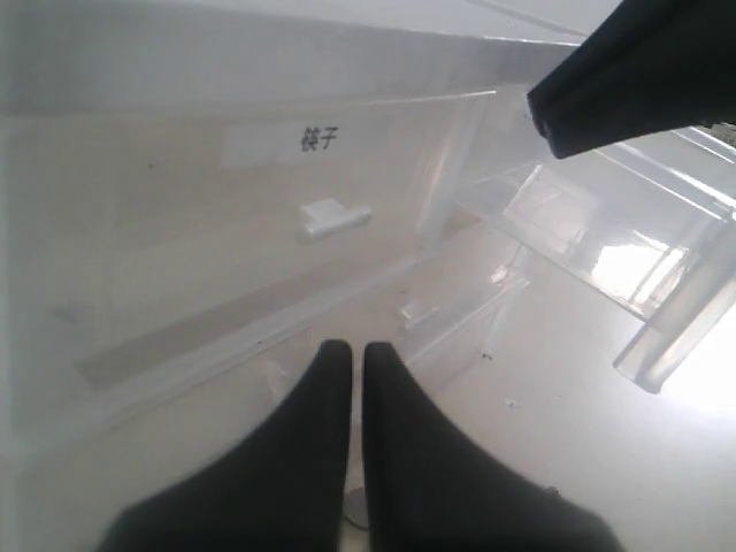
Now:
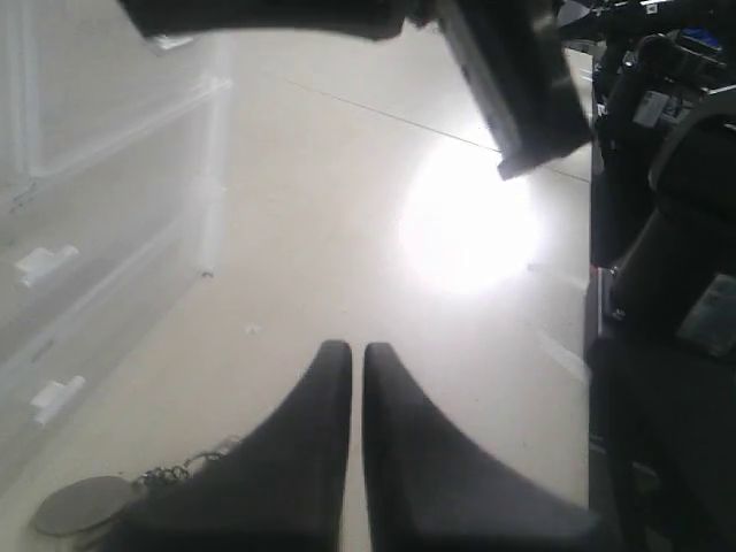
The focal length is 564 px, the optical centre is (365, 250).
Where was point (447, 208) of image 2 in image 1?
[711, 335]
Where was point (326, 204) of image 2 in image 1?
[579, 299]
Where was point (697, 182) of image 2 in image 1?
out of view
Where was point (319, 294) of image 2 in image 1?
[570, 383]
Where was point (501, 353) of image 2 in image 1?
out of view
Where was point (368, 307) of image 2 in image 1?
[621, 411]
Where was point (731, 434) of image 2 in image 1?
out of view
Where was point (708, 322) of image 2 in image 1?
out of view
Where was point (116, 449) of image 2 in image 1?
hidden
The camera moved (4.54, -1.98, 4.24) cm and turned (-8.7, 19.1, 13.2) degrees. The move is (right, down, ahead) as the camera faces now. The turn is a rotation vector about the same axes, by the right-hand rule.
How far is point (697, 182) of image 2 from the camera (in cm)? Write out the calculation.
In image 1: out of view, so can't triangulate
Estimated depth ≈ 38.7 cm
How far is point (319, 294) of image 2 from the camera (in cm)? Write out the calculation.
In image 1: (570, 383)
Lens distortion: small
With the camera's turn undone = (570, 383) rotated by (8.7, -19.1, -13.2) degrees = (386, 264)
Shift in x = 386 - 319 = 67 px
Pixels from centre = 386 - 365 = 21 px
Depth = (focal length · move right - pixels from centre · move ahead) / shift = (564 · 4.54 - 21 · 4.24) / 67 = (2560.56 - 89.04) / 67 = 2471.52 / 67 = 36.9 cm
